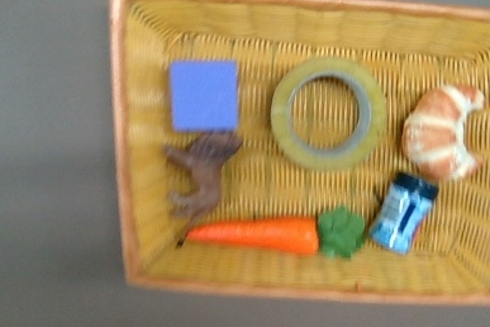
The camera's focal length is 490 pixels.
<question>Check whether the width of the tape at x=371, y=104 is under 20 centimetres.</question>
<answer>Yes.</answer>
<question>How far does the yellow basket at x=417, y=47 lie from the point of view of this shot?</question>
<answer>49.1 centimetres.</answer>
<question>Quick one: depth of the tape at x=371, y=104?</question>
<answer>48.2 centimetres.</answer>
